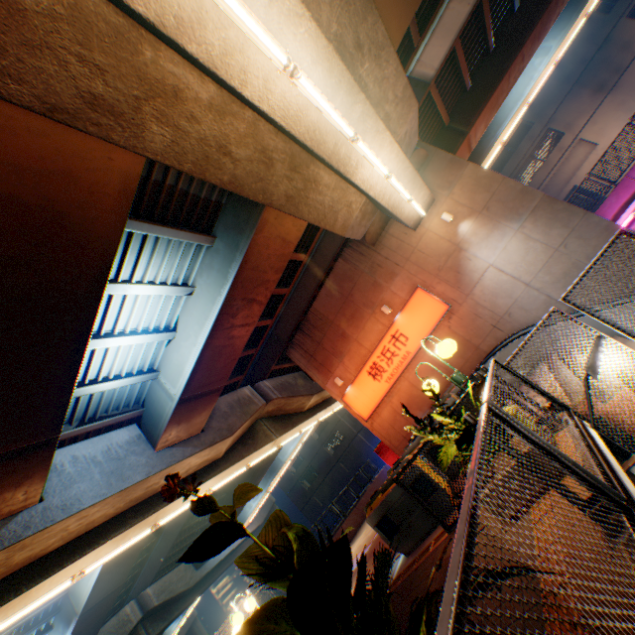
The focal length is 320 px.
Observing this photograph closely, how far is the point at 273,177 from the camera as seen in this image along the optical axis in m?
6.94

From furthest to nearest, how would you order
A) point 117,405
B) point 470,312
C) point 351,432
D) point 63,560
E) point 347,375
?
point 351,432 → point 347,375 → point 470,312 → point 117,405 → point 63,560

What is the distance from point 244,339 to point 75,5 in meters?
9.21

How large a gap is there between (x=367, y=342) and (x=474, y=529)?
46.5 feet

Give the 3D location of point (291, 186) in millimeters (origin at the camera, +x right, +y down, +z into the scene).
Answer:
(-622, -3112, 7516)

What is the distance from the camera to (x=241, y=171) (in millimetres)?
6246

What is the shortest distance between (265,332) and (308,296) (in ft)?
10.3

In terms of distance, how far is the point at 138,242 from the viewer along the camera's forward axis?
8164 millimetres

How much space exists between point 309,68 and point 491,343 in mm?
11538

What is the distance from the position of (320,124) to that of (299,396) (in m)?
15.4

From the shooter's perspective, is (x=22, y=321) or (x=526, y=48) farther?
(x=526, y=48)

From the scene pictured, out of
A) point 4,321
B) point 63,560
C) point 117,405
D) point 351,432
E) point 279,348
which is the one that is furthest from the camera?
point 351,432

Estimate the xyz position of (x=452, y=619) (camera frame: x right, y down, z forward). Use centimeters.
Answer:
(38, 85, 89)

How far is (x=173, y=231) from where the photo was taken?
8.29 meters

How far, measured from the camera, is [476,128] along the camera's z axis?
53.4 ft

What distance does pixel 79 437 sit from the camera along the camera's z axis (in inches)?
413

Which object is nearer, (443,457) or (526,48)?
(443,457)

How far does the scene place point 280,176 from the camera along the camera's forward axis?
7074 millimetres

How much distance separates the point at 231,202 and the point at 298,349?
32.3 feet

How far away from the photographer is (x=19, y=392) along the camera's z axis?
6430 millimetres

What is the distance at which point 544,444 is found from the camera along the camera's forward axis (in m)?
2.59

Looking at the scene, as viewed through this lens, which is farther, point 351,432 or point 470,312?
point 351,432

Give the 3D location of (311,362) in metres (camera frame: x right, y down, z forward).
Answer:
(-0.35, 2.43, 17.06)
